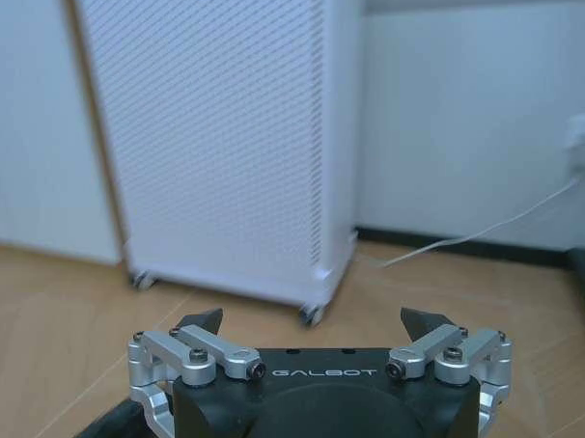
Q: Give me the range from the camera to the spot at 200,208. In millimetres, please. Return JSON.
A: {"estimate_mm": 828}
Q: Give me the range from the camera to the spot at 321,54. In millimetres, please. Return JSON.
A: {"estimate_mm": 639}
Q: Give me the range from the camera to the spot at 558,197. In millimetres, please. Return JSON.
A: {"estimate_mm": 981}
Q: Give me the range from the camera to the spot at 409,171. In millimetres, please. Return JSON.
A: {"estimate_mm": 1085}
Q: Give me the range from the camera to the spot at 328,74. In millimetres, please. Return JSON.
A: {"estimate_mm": 653}
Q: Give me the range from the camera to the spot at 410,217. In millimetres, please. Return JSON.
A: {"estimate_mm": 1134}
